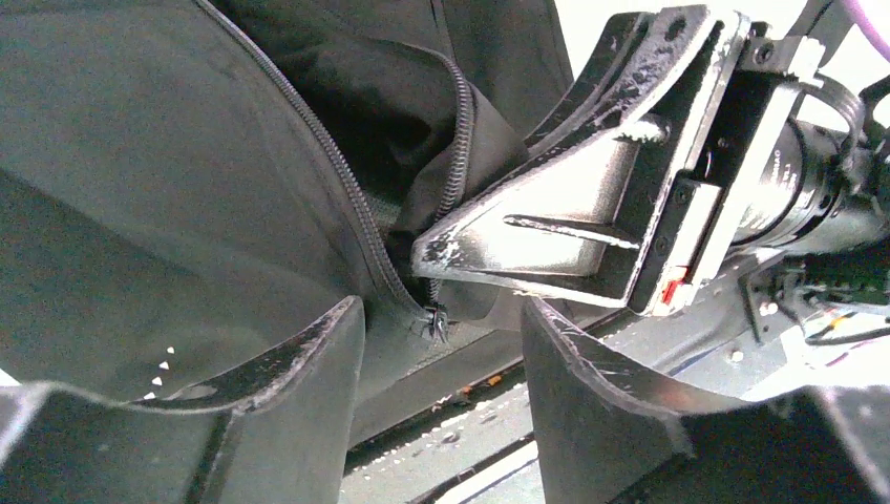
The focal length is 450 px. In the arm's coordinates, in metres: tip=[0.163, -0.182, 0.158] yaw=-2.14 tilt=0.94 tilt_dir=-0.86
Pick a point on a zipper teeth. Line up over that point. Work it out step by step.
Zipper teeth: pixel (403, 296)
Spot straight below the gripper: (430, 303)
Gap right in the picture ≈ -0.010 m
Gap up in the picture ≈ 0.003 m
Picture right, in the arm's axes = (cos(yaw), sin(yaw)) = (cos(-2.14), sin(-2.14)) = (-0.539, -0.842)
Picture up, in the arm's axes = (-sin(yaw), cos(yaw)) = (0.842, -0.539)
Move = gap right * picture right + gap up * picture up = -0.010 * (-0.539, -0.842) + 0.003 * (0.842, -0.539) = (0.008, 0.007) m
Goal = tip + move = (0.163, -0.182) + (0.008, 0.007) = (0.171, -0.175) m
Distance to move = sqrt(0.008^2 + 0.007^2) = 0.011 m
Lined up before moving (within 0.02 m)? 0.011 < 0.02, so yes
